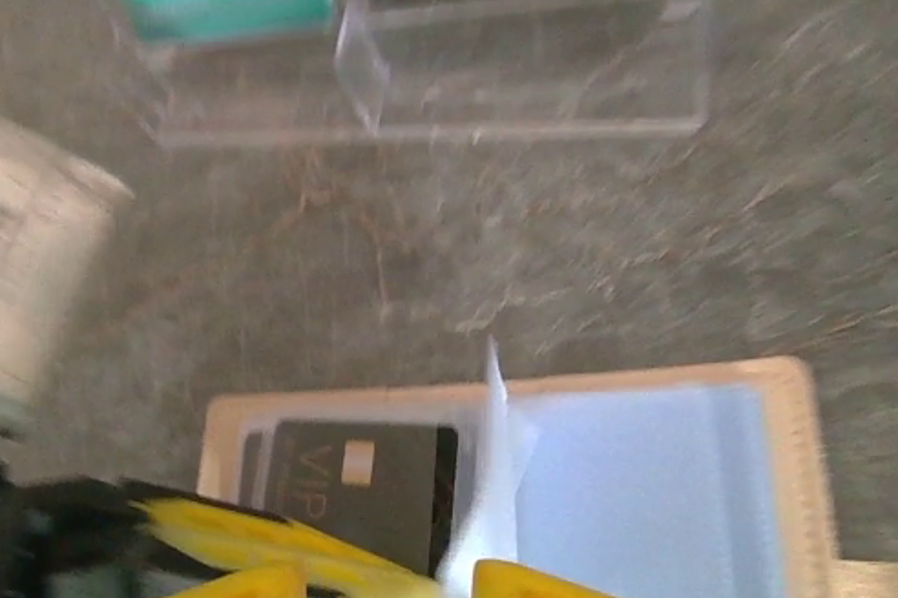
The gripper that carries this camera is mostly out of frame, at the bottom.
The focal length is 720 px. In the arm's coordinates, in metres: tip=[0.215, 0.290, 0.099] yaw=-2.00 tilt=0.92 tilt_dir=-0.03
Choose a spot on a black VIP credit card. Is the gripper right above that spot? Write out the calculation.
Black VIP credit card: at (371, 484)
Where the gripper would land: (559, 596)
Error right in the picture ≈ -0.043 m
Error up in the picture ≈ 0.027 m
Picture right, in the arm's axes = (cos(yaw), sin(yaw)) = (cos(-2.00), sin(-2.00)) = (-0.416, -0.909)
Picture up, in the arm's axes = (-sin(yaw), cos(yaw)) = (0.909, -0.416)
Move = error right × picture right + error up × picture up = -0.043 × (-0.416, -0.909) + 0.027 × (0.909, -0.416) = (0.042, 0.028) m
Target = tip + move = (0.215, 0.290) + (0.042, 0.028) = (0.257, 0.318) m
Length of the move = √(0.042² + 0.028²) = 0.050 m
Lined up (within 0.02 m)? 0.050 ≥ 0.02, so no
